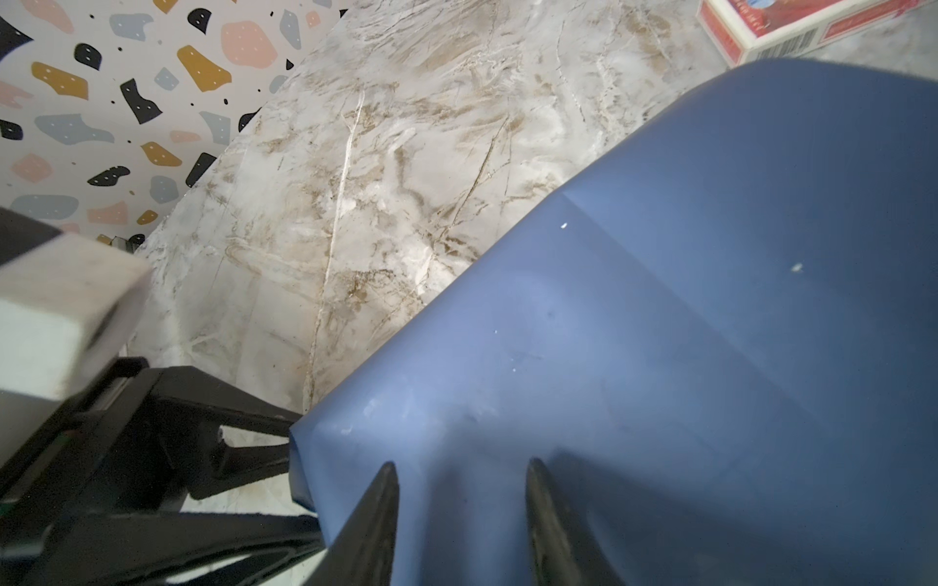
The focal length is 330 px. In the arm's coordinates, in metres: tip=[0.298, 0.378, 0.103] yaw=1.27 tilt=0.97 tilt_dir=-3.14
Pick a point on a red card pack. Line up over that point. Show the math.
Red card pack: at (792, 25)
Where the gripper would land: (468, 476)
Gap right in the picture ≈ 0.161 m
Gap up in the picture ≈ 0.191 m
Picture right, in the arm's axes = (cos(yaw), sin(yaw)) = (cos(1.27), sin(1.27)) = (0.296, 0.955)
Picture up, in the arm's axes = (-sin(yaw), cos(yaw)) = (-0.955, 0.296)
Move = gap right × picture right + gap up × picture up = 0.161 × (0.296, 0.955) + 0.191 × (-0.955, 0.296) = (-0.135, 0.210) m
New position = tip + move = (0.298, 0.378) + (-0.135, 0.210) = (0.163, 0.588) m
Distance to move = √((-0.135)² + 0.210²) = 0.250 m
Lined up to begin with (within 0.02 m)? 0.250 ≥ 0.02, so no
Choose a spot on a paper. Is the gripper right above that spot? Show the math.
Paper: at (685, 330)
Where the gripper would land: (468, 476)
Gap right in the picture ≈ 0.066 m
Gap up in the picture ≈ 0.034 m
Picture right, in the arm's axes = (cos(yaw), sin(yaw)) = (cos(1.27), sin(1.27)) = (0.296, 0.955)
Picture up, in the arm's axes = (-sin(yaw), cos(yaw)) = (-0.955, 0.296)
Move = gap right × picture right + gap up × picture up = 0.066 × (0.296, 0.955) + 0.034 × (-0.955, 0.296) = (-0.013, 0.073) m
New position = tip + move = (0.298, 0.378) + (-0.013, 0.073) = (0.285, 0.451) m
Distance to move = √((-0.013)² + 0.073²) = 0.074 m
Lined up (within 0.02 m)? 0.074 ≥ 0.02, so no
